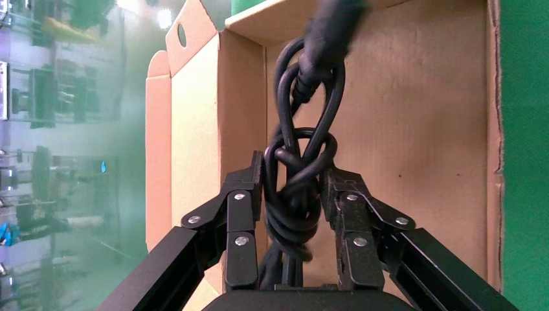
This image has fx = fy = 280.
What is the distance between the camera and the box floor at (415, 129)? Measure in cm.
19.2 centimeters
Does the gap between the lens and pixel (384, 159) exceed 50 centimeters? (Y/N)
N
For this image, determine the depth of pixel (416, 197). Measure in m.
0.193 meters
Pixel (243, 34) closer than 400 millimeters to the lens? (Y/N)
Y
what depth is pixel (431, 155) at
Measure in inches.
7.4 inches
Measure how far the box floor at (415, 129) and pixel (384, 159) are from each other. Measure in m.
0.029 meters
